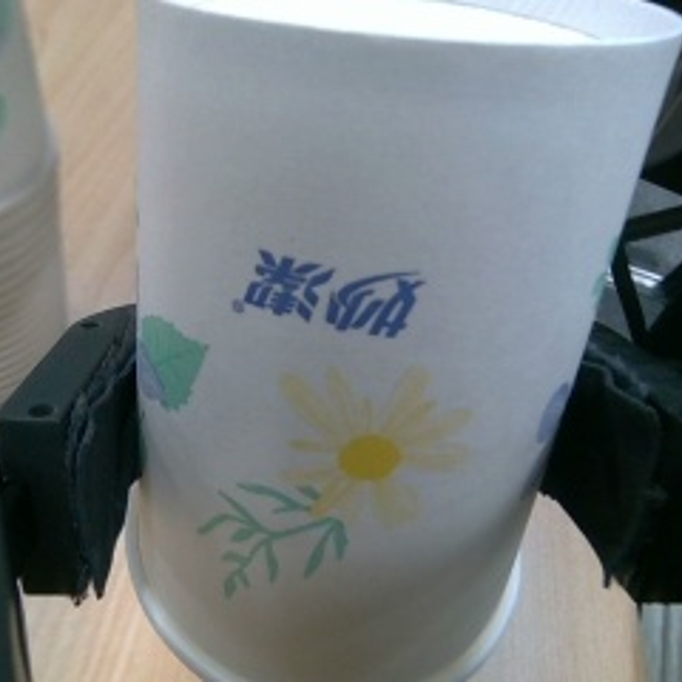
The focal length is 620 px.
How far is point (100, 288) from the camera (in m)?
0.268
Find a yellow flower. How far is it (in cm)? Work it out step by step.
Location: (385, 441)
Endpoints: (296, 449), (460, 444)
Size in the image = √((460 - 296)² + (449 - 444)²) = 164 px
Actual size ≈ 1.8 cm
Depth = focal length · actual size / size in the image = 620 · 1.8 / 164 = 6.8 cm
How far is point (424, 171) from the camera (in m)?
0.052
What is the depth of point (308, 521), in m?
0.073
